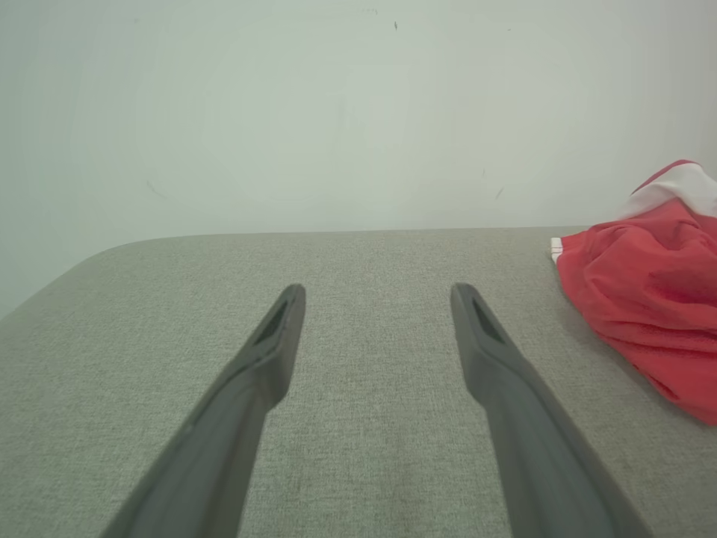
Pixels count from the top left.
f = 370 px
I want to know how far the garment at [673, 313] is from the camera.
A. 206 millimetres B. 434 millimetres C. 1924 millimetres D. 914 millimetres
A
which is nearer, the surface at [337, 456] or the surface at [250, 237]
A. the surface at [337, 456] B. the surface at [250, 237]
A
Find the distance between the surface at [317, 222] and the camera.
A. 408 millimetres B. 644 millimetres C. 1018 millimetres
B
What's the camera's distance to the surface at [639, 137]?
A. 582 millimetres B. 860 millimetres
A
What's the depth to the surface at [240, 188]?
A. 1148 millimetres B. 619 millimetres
B
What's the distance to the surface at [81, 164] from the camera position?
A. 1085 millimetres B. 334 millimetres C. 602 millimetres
C
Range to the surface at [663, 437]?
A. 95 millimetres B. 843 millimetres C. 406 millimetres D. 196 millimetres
D
